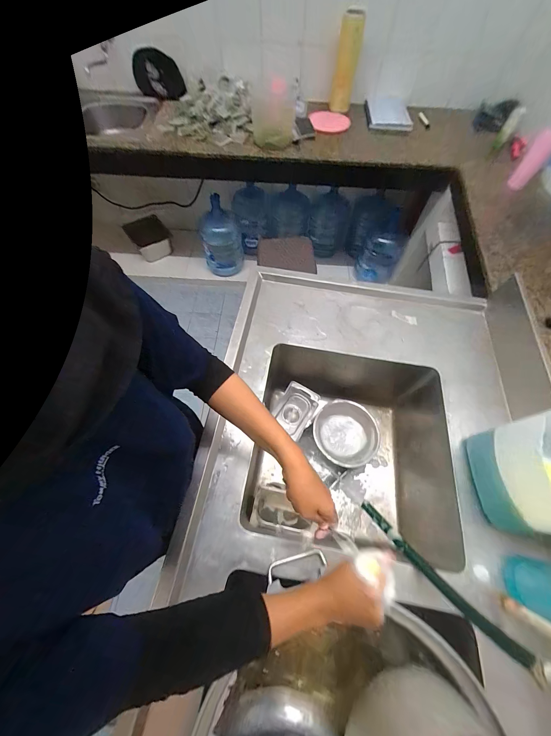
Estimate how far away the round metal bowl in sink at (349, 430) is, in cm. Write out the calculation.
Endpoints: (346, 400), (346, 469)
Real size ≈ 22.7 cm
Size in the image = 469 - 400 = 69 px
Focal length ≈ 260 px
Depth = focal length · real size / size in the image = 260 · 22.7 / 69 = 85.5 cm
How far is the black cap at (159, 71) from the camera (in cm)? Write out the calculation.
Endpoints: (133, 75), (182, 75)
Real size ≈ 23.2 cm
Size in the image = 182 - 133 = 49 px
Depth = focal length · real size / size in the image = 260 · 23.2 / 49 = 123.1 cm
